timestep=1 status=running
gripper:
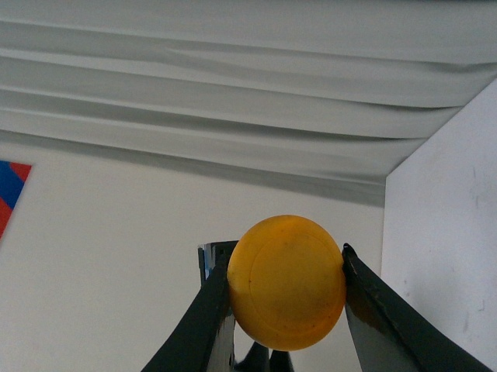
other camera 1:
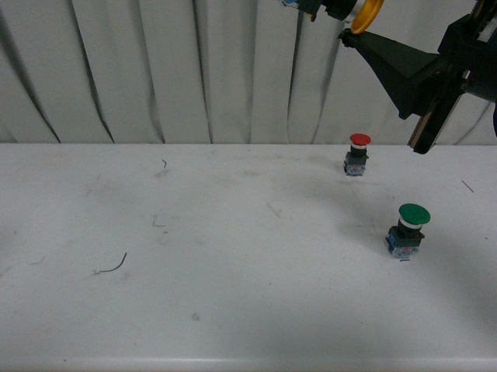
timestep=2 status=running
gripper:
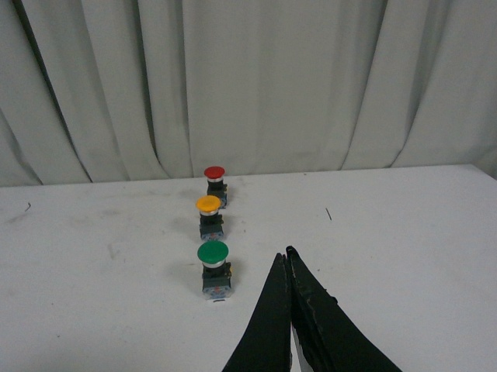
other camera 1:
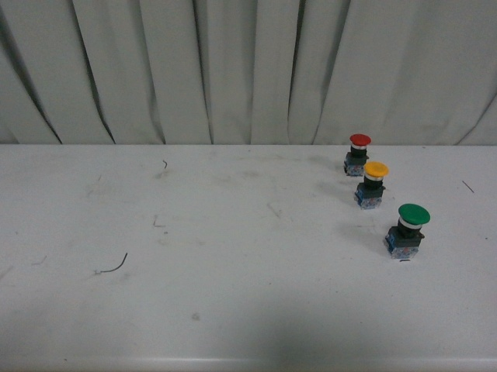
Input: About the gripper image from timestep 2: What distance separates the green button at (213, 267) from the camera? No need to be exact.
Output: 380 millimeters
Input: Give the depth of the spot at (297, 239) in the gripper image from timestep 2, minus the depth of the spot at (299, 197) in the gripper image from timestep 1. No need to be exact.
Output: -368 millimeters
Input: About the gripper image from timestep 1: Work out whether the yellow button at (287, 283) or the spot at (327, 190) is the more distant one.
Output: the spot at (327, 190)
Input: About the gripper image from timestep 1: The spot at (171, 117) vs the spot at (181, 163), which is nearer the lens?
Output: the spot at (171, 117)
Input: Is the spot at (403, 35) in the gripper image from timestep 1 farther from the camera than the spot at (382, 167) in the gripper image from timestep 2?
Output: no
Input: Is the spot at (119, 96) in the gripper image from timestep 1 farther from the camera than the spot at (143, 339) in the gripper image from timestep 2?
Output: yes
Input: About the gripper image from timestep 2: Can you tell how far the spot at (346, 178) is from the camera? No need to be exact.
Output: 673 millimeters
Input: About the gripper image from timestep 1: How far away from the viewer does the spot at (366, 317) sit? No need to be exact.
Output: 79 millimeters
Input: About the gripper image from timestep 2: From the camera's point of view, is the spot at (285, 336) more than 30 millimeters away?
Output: yes
